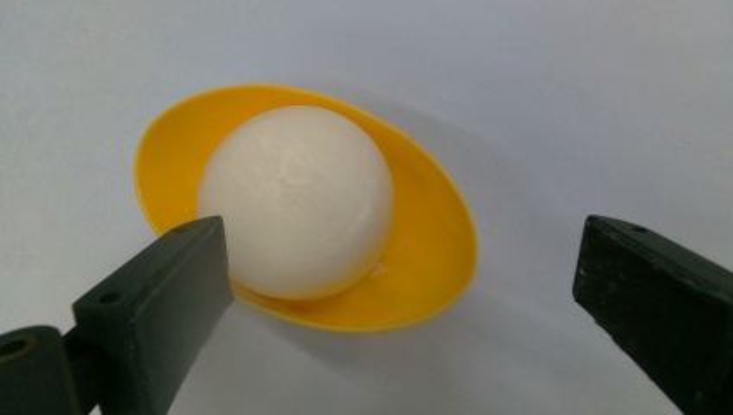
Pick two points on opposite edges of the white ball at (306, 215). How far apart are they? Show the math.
True size ≈ 6.6 cm
Opposite edges: (253, 117), (345, 286)
Size in the image = √((345 - 253)² + (286 - 117)²) = 192 px
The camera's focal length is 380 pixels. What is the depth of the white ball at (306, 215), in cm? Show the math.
Distance from the camera = focal length · true size / size in the image = 380 · 6.6 / 192 = 13.1 cm
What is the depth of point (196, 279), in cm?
7.6
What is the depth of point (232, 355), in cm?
17.1
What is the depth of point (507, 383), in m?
0.154
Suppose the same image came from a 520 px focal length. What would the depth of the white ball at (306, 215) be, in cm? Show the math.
Distance from the camera = focal length · true size / size in the image = 520 · 6.6 / 192 = 17.9 cm
